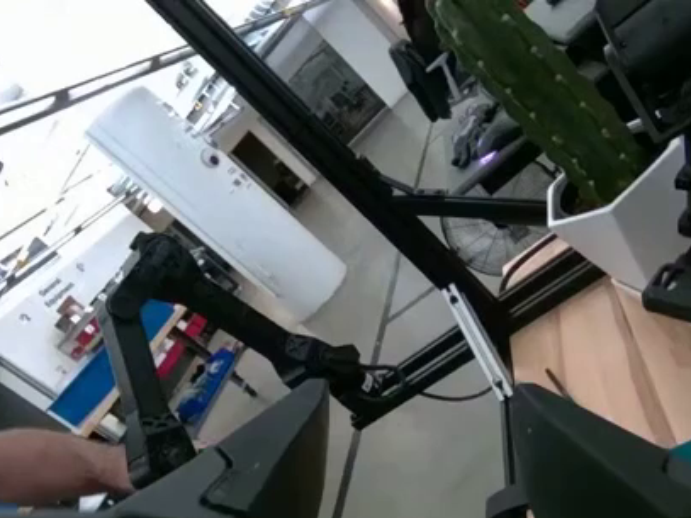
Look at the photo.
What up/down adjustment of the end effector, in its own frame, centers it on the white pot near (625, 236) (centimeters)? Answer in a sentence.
The up/down offset of the white pot near (625, 236) from the tool axis, in the gripper's own frame, is 5 cm down.

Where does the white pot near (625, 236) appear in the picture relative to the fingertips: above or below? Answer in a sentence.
In the picture, the white pot near (625, 236) is above the fingertips.

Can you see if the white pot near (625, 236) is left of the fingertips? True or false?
False

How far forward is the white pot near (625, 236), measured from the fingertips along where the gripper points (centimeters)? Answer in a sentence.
Projected onto the approach axis, the distance from the fingertips to the white pot near (625, 236) comes to 38 cm.

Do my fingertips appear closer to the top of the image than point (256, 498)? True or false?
True.

